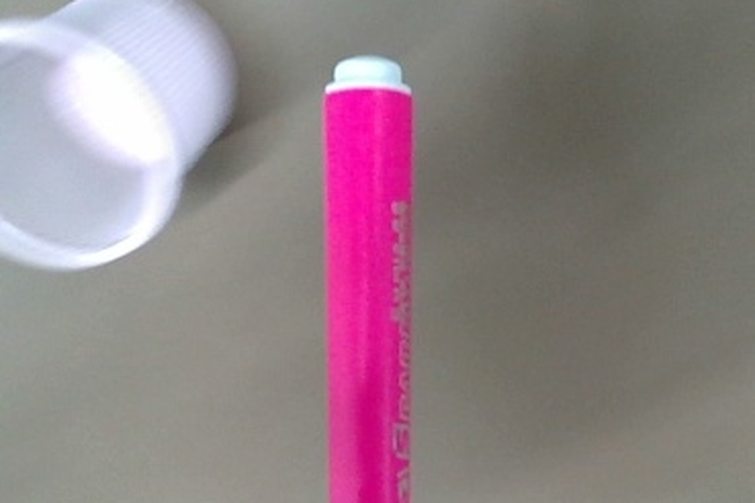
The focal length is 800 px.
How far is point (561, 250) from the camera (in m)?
0.398
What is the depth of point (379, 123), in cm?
12.9
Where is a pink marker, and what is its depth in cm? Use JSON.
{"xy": [367, 99], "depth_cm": 12.8}
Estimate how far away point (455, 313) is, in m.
0.421
